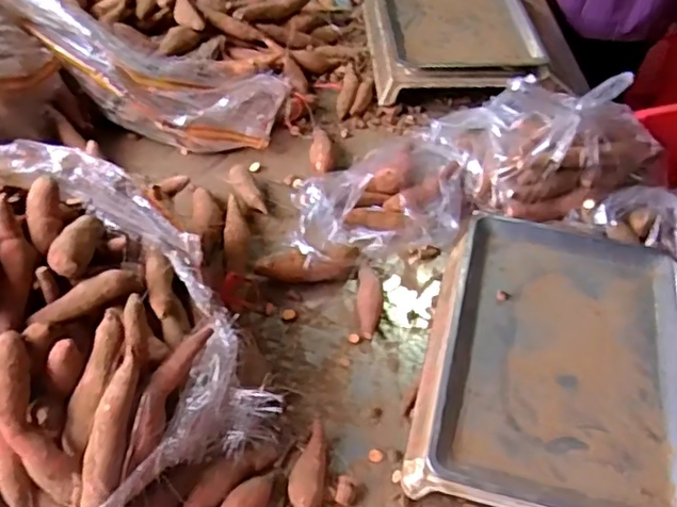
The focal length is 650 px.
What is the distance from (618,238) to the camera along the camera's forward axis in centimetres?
78.3

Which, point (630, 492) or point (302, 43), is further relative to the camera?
point (302, 43)

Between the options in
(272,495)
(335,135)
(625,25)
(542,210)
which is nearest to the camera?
(272,495)

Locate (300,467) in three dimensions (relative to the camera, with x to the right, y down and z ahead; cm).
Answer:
(-3.9, 21.5, 65.9)

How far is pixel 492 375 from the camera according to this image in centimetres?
65.0

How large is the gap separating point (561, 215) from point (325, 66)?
1.605 feet

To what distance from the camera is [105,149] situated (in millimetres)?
971

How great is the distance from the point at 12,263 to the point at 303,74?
0.601 m

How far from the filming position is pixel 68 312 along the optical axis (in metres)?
0.606

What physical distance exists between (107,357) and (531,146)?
52.6cm

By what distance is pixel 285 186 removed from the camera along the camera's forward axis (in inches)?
36.89

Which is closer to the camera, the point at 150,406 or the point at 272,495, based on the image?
the point at 150,406

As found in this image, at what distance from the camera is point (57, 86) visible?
0.895m

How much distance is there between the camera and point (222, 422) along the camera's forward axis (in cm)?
62.0

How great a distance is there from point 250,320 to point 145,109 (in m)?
0.353

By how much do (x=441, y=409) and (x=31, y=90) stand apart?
0.663 m

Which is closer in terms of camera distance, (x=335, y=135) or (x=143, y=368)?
(x=143, y=368)

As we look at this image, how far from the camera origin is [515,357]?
2.193 feet

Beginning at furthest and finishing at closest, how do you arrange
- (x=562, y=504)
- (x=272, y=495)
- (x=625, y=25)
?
(x=625, y=25)
(x=272, y=495)
(x=562, y=504)

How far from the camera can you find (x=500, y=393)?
25.16 inches

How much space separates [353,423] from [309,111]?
504mm

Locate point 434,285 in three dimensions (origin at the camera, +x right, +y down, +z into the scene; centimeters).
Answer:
(12.3, 4.2, 83.6)

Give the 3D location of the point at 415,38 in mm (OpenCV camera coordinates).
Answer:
(122, -340, 1033)
